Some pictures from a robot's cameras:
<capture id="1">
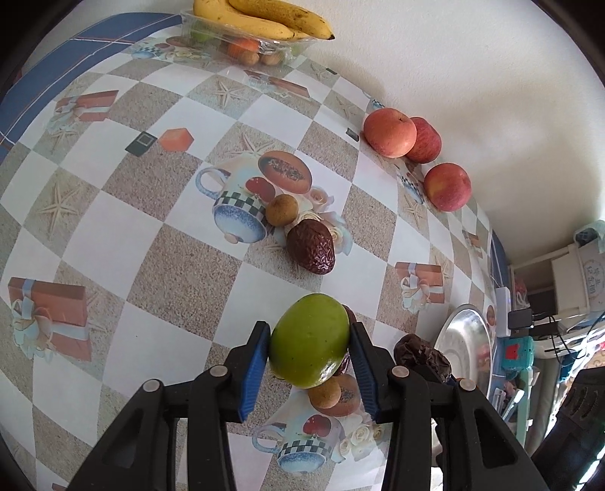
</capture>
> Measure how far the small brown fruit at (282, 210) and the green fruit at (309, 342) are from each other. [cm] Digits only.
10.0
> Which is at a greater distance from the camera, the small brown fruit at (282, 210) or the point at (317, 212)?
point at (317, 212)
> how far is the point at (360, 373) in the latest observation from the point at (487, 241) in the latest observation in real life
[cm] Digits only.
51.4
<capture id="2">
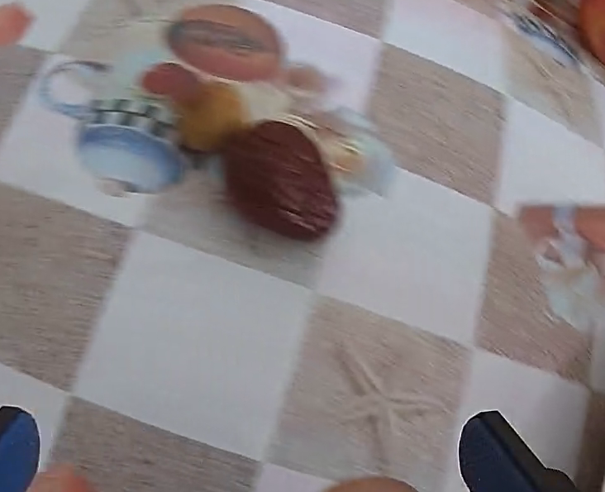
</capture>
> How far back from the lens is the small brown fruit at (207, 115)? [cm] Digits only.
16.7
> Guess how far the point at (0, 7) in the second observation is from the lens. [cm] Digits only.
18.3
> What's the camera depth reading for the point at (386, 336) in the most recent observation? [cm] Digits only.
17.5
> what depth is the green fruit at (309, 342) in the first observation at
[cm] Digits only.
9.8
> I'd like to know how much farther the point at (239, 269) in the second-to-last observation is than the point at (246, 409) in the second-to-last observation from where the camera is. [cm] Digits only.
9.1
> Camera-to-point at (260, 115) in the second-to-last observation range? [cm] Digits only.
19.3
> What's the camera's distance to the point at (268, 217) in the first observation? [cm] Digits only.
16.8
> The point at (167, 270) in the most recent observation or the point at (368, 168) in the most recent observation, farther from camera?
point at (368, 168) in the most recent observation
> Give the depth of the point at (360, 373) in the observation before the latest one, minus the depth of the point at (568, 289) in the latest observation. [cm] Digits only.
-11.0
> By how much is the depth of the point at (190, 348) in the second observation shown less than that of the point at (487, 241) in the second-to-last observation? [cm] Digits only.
25.3
